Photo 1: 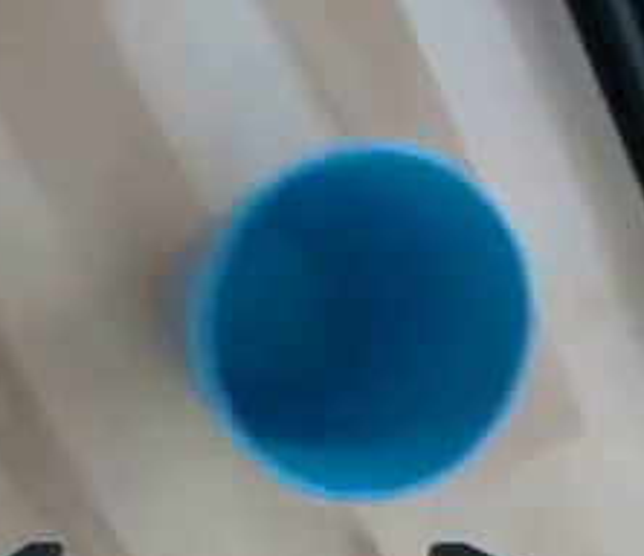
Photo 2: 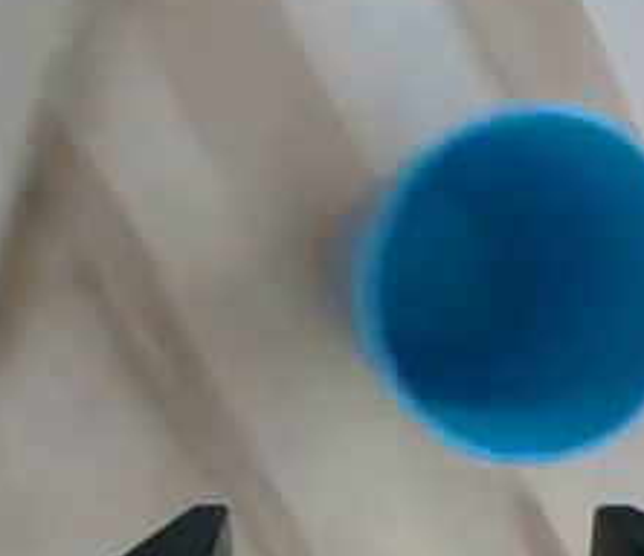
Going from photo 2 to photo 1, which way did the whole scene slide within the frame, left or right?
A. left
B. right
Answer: A.
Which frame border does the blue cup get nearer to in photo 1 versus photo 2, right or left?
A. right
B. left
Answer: B.
